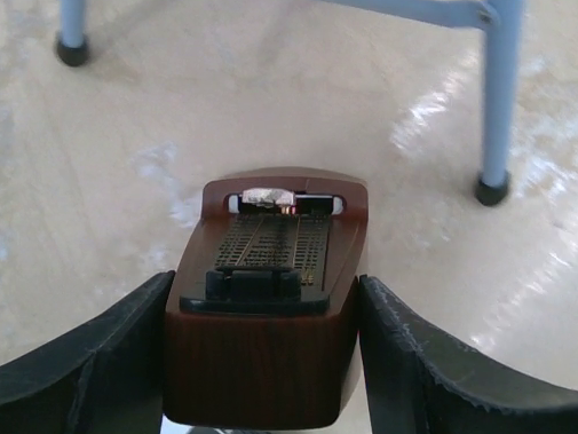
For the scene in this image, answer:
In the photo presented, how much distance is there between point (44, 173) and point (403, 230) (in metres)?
0.229

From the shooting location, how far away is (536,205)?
29.8 cm

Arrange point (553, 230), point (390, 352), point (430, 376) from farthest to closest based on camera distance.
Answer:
1. point (553, 230)
2. point (390, 352)
3. point (430, 376)

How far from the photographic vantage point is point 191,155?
30.9 centimetres

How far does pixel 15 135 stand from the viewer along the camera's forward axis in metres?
0.315

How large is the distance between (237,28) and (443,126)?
0.474 ft

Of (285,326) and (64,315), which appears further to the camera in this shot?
(64,315)

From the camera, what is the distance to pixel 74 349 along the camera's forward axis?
0.296 feet

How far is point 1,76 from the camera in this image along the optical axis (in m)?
0.318

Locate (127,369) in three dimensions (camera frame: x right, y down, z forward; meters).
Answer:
(-0.032, 0.031, 0.099)

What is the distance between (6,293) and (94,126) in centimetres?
11.9

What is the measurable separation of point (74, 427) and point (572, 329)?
0.300 meters

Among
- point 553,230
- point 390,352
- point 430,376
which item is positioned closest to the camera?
point 430,376

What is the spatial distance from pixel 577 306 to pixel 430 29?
192mm

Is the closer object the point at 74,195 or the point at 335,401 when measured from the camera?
the point at 335,401

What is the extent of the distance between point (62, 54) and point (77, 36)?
0.028 meters

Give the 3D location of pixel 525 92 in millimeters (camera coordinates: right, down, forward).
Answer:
(148, -78, 301)

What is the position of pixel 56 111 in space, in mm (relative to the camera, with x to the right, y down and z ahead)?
(-149, -68, 315)

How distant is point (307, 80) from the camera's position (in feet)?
1.011

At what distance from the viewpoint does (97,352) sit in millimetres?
89

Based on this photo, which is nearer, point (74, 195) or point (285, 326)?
point (285, 326)

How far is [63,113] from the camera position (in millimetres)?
314

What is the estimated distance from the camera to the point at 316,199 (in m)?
0.172
